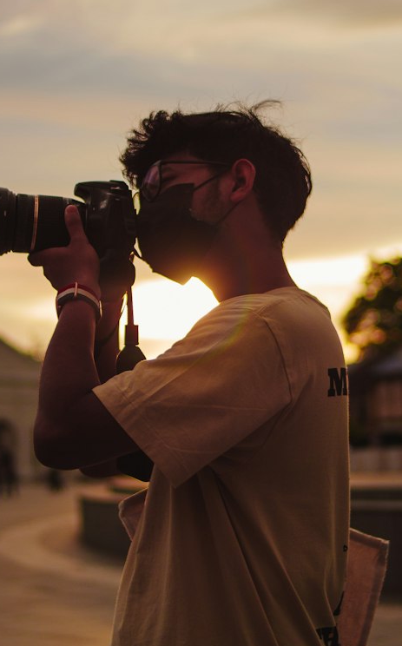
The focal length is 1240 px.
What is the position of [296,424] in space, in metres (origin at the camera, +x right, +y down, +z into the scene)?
(0.17, 0.18, 2.25)

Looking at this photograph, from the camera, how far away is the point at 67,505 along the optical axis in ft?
117

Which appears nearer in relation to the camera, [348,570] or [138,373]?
[138,373]

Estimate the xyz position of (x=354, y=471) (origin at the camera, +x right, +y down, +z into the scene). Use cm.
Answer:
(418, 401, 3402)

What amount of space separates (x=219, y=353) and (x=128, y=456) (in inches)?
14.7

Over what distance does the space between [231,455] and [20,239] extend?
61 cm

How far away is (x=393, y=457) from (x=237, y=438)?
3171 centimetres

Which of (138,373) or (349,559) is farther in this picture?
(349,559)

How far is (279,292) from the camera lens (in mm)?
2370

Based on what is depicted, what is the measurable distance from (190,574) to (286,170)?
83cm

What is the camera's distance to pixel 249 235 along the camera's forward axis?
96.6 inches

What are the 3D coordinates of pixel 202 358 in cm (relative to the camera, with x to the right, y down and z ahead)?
(0, 6, 217)

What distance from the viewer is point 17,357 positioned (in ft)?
251

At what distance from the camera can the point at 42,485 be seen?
61.9 meters

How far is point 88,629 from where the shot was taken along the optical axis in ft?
36.9

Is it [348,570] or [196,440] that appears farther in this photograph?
[348,570]

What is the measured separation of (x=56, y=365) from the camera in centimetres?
226

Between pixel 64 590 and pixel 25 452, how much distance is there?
62.4m

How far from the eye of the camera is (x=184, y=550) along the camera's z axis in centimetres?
221

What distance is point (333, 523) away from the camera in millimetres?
2335

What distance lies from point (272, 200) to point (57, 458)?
677 millimetres
